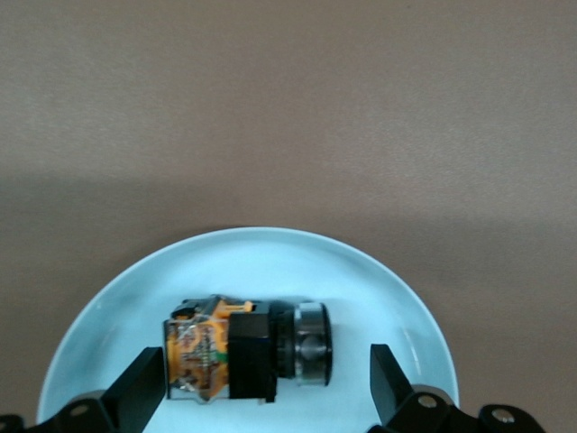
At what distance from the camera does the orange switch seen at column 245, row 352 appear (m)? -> Around 0.138 m.
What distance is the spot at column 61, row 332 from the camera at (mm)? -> Around 162 mm.
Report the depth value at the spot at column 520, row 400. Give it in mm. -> Around 189 mm.
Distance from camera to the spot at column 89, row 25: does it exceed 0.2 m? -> No.
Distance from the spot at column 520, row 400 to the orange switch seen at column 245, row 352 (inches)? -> Around 6.3 in.
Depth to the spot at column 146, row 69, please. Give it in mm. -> Around 153 mm.
